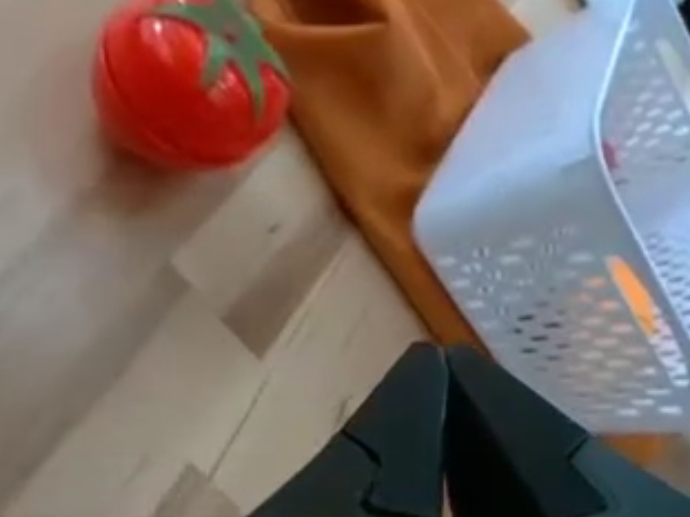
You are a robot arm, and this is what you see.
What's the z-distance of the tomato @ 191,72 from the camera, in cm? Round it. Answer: 19
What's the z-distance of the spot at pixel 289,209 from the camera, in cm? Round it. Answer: 26
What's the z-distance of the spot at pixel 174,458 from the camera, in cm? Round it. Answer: 21
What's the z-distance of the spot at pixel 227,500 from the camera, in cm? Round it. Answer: 22
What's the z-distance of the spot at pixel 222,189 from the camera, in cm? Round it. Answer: 24
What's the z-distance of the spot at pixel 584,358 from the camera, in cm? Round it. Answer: 27
